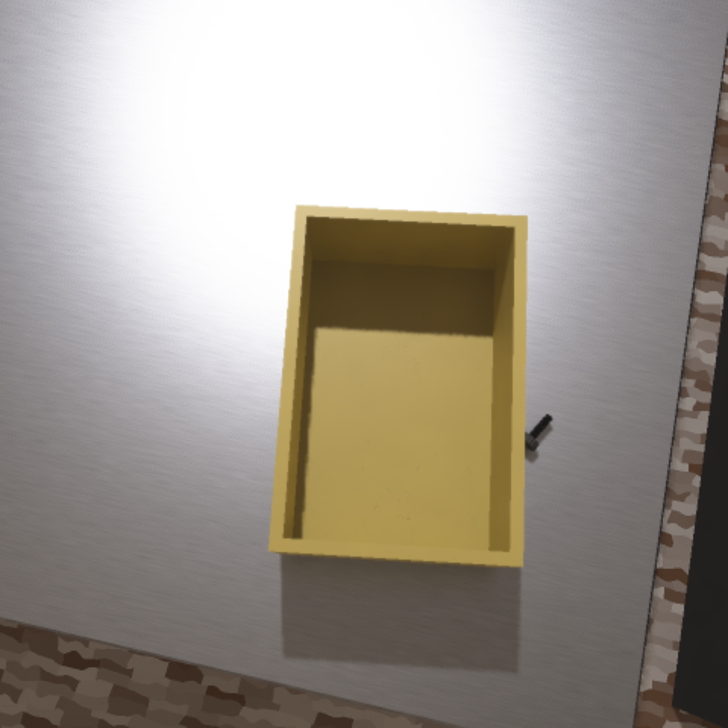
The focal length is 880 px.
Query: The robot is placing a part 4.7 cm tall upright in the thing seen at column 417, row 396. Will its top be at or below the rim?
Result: Yes.
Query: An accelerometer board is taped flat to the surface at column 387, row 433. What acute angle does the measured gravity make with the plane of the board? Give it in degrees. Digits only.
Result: 90
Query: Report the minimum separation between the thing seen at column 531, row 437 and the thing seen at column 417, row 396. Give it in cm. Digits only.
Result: 1.0
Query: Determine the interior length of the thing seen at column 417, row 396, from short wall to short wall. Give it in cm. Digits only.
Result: 19.2
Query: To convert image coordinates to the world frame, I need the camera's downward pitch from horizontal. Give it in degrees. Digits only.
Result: 77
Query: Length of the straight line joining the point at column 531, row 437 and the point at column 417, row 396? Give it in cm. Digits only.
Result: 7.9
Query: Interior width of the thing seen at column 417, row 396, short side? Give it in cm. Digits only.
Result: 12.6
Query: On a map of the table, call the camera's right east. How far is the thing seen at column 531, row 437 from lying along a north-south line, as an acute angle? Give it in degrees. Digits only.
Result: 39
